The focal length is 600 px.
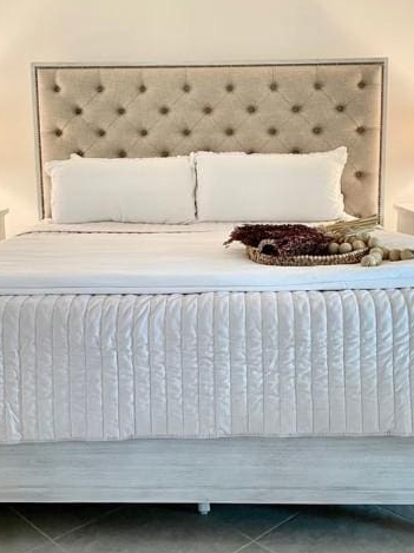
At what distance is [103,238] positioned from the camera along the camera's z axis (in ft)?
8.35

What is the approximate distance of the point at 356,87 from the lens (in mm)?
3324

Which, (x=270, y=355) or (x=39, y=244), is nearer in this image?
(x=270, y=355)

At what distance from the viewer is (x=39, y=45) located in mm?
3437

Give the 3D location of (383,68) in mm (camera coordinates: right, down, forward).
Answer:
(995, -1167, 3312)

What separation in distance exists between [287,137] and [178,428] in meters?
2.15

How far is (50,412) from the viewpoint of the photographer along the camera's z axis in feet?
5.55

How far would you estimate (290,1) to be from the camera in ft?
11.0

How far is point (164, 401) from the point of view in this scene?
1.67 m

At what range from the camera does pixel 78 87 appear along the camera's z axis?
11.1 feet

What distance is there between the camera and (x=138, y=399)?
5.49ft

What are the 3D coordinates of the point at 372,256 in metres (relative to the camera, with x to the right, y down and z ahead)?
(0.50, -0.06, 1.81)

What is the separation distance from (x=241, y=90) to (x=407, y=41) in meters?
1.01

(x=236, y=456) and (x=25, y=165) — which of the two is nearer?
(x=236, y=456)

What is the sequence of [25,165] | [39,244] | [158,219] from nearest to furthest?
[39,244], [158,219], [25,165]

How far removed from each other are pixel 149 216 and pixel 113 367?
4.72ft

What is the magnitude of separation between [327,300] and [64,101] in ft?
7.63

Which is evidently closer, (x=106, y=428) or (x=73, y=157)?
(x=106, y=428)

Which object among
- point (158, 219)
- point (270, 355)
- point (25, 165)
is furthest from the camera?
point (25, 165)

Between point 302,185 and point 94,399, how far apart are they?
1715 mm

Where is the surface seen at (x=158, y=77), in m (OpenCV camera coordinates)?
(-0.27, -1.13, 3.36)

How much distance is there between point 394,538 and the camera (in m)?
1.82

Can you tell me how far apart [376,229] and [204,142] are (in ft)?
3.69
